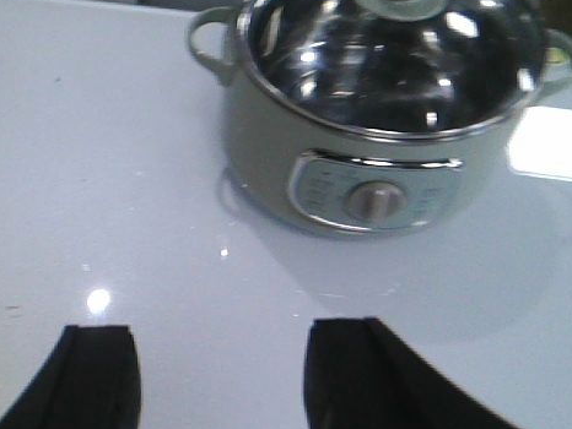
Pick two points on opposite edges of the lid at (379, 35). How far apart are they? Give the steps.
True size: about 22.7 cm
Edges: (239, 16), (542, 59)
Size in the image = sqrt((542 - 239)^2 + (59 - 16)^2) = 306 px
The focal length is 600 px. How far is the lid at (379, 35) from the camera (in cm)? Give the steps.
Distance from the camera = focal length * true size / size in the image = 600 * 22.7 / 306 = 44.5 cm
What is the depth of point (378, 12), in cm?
43.5
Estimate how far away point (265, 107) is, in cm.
43.8
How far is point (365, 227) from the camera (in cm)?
46.4
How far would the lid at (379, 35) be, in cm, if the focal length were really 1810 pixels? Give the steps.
Distance from the camera = focal length * true size / size in the image = 1810 * 22.7 / 306 = 134.3 cm
